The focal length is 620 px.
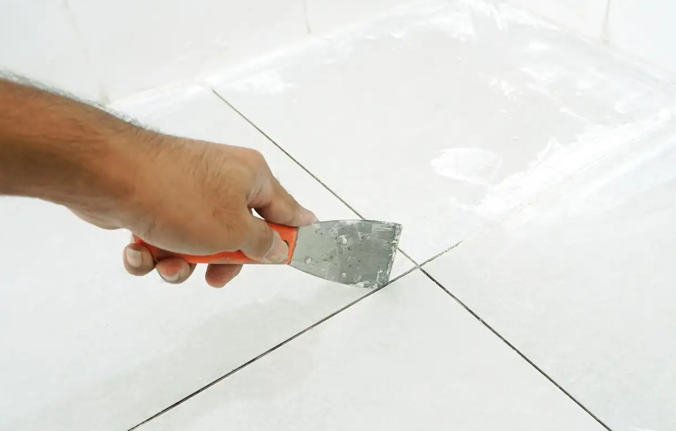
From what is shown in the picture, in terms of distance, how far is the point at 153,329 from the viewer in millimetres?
738

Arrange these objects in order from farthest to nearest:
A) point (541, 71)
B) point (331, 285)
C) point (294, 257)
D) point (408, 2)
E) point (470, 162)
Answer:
point (408, 2) → point (541, 71) → point (470, 162) → point (331, 285) → point (294, 257)

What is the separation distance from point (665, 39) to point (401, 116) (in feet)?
1.55

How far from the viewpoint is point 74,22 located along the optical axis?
1033mm

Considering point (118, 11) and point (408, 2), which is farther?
point (408, 2)

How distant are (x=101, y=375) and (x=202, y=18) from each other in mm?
701

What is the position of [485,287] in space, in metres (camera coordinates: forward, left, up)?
(0.74, -0.18, -0.09)

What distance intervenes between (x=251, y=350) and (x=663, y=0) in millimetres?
872

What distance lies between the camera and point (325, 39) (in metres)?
1.27

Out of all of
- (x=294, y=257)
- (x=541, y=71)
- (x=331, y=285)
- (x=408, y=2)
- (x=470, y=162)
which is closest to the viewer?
(x=294, y=257)

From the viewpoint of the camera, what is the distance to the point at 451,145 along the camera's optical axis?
960mm

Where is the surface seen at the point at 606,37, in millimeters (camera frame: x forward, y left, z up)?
(1150, -499, 331)

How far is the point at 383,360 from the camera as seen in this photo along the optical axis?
673mm

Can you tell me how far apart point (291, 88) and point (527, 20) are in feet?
1.68

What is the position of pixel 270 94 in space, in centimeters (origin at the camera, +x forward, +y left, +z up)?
(113, 12, 22)

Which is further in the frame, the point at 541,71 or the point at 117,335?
the point at 541,71

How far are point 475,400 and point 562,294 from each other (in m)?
0.18

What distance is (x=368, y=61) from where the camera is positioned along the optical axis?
1192 millimetres

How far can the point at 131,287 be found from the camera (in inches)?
31.3

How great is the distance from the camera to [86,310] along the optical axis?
0.77 metres

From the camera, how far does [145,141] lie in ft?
1.74

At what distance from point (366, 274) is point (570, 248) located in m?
0.27

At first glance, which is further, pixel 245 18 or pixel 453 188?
pixel 245 18
